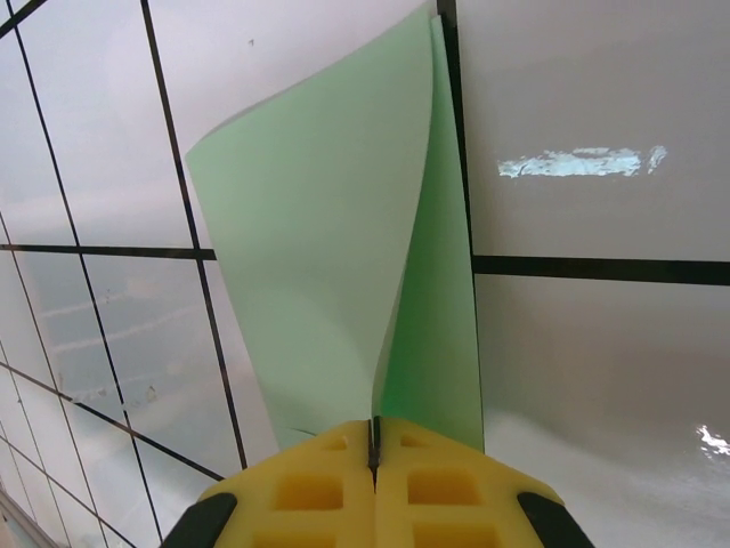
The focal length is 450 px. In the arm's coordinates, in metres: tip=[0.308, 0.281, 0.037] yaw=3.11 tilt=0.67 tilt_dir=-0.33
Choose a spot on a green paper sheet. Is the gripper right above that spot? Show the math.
Green paper sheet: pixel (431, 388)
Going straight down, the gripper lands at: (430, 396)
Offset right in the picture ≈ 0.001 m
Offset up in the picture ≈ 0.002 m
Picture right, in the arm's axes = (cos(yaw), sin(yaw)) = (cos(3.11), sin(3.11)) = (-1.000, 0.032)
Picture up, in the arm's axes = (-sin(yaw), cos(yaw)) = (-0.032, -1.000)
Move = offset right × picture right + offset up × picture up = 0.001 × (-1.000, 0.032) + 0.002 × (-0.032, -1.000) = (-0.001, -0.002) m
Goal = tip + move = (0.308, 0.281) + (-0.001, -0.002) = (0.307, 0.279) m
Distance to move = √((-0.001)² + (-0.002)²) = 0.002 m
Lined up (within 0.02 m)? 0.002 < 0.02, so yes
